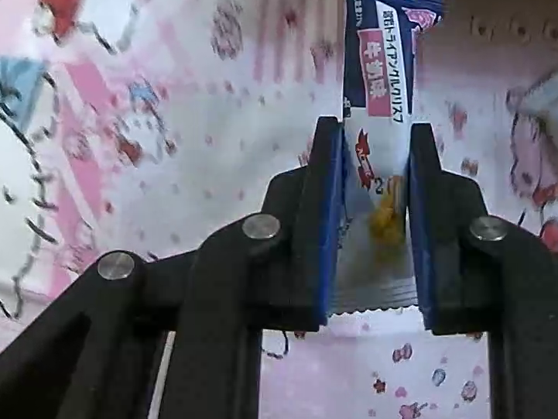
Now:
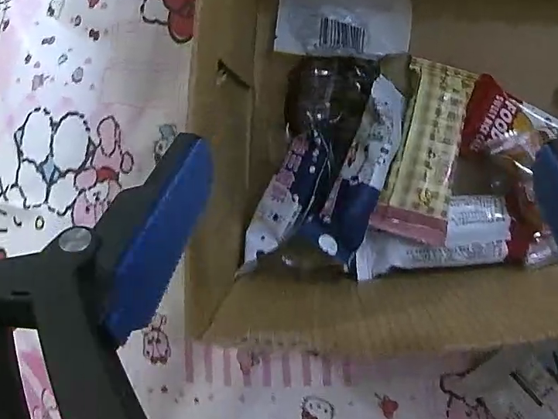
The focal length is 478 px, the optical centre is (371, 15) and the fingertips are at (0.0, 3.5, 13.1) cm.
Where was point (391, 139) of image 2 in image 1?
out of view
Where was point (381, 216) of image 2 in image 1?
out of view
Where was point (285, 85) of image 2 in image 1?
out of view
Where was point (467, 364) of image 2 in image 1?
[532, 77]
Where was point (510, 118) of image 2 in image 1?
out of view
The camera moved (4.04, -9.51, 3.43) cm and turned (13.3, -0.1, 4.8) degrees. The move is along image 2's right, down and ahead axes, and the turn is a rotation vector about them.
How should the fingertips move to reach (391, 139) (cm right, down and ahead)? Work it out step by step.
Match in image 1: out of view, so can't triangulate
Estimated depth ≈ 21.8 cm
Right of the camera = (x - centre x) × depth / focal length = (391 - 371) × 21.8 / 478 = 0.9 cm
Down from the camera = (y - centre y) × depth / focal length = (139 - 15) × 21.8 / 478 = 5.7 cm
Offset = (right, down, depth) - fingertips = (0.9, 5.7, 21.8) - (0.0, 3.5, 13.1) = (0.9, 2.2, 8.7) cm
Between the fingers? no
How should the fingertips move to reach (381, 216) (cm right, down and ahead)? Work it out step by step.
Match in image 1: out of view, so can't triangulate
Estimated depth ≈ 20.5 cm
Right of the camera ≈ 0.4 cm
Down from the camera ≈ 9.2 cm
Offset = (right, down, depth) - fingertips = (0.4, 9.2, 20.5) - (0.0, 3.5, 13.1) = (0.4, 5.7, 7.4) cm
Between the fingers? no
